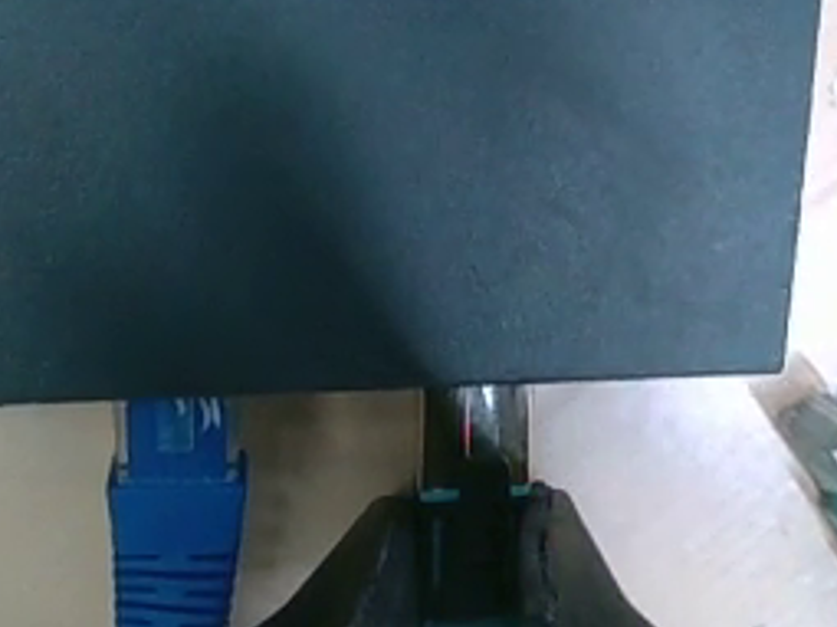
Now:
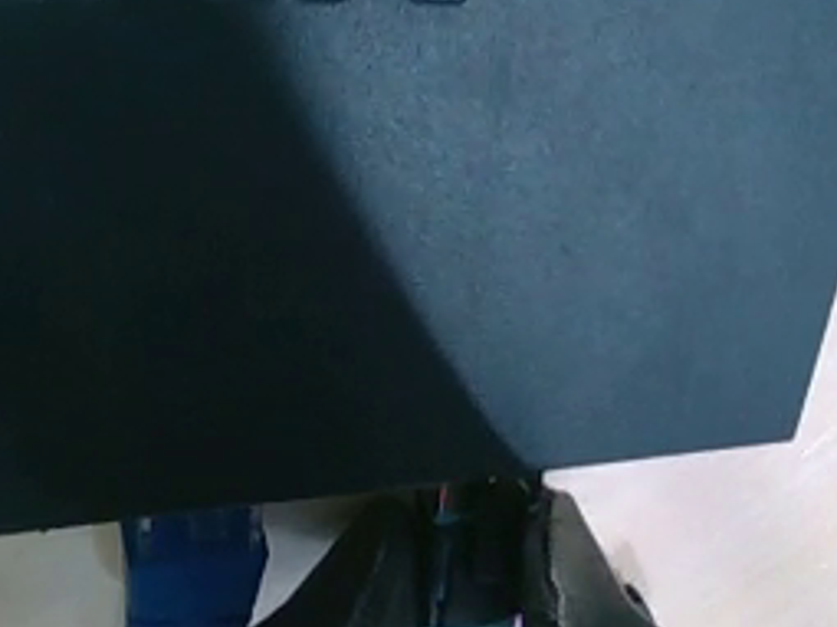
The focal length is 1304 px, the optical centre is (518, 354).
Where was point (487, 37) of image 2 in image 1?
moved
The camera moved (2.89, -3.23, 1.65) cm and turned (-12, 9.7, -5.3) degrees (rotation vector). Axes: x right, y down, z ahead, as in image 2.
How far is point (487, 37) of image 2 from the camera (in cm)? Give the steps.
Match in image 1: it moved, so can't triangulate
Depth by eye ≈ 9.8 cm
